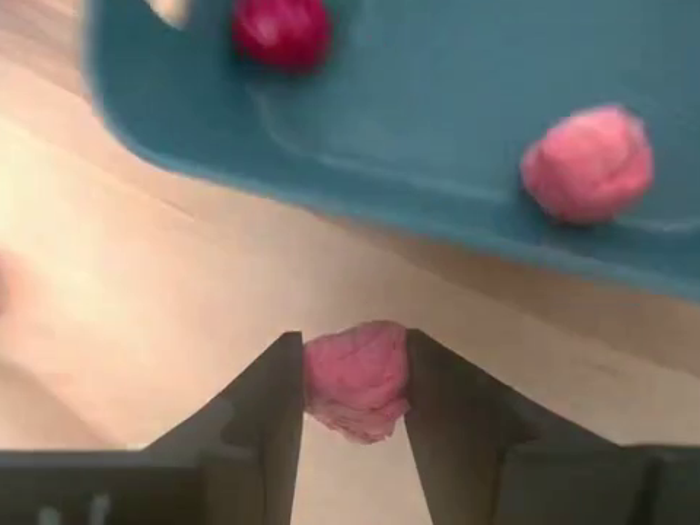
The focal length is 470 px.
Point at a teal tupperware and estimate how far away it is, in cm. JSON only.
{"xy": [387, 139], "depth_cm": 13.9}
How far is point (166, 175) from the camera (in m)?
0.17
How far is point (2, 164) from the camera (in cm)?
20.2
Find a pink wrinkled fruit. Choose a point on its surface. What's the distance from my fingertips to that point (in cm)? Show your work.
Where the fingertips would meet: pixel (355, 346), depth ≈ 10.9 cm
Pink wrinkled fruit: pixel (586, 165), depth ≈ 10.6 cm
Forward = object depth - fingertip depth = 10.6 - 10.9 = -0.3 cm
Right of the fingertips ≈ 5.2 cm
Down from the fingertips ≈ -4.1 cm
Distance = √(forward² + right² + down²) = √((-0.3)² + 5.2² + (-4.1)²) = 6.6 cm
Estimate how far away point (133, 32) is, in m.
0.11
